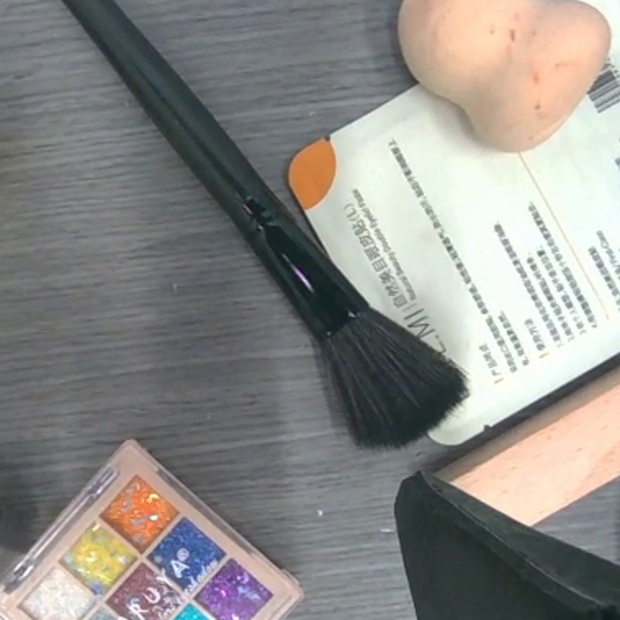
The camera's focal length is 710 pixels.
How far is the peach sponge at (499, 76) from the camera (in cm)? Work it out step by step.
Real size ~ 4.7 cm
Endpoints: (413, 76), (597, 76)
Size in the image = 597 - 413 = 184 px
Distance from the camera = focal length * real size / size in the image = 710 * 4.7 / 184 = 18.1 cm
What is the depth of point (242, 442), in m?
0.219
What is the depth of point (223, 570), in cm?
21.4
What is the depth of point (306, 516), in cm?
22.1
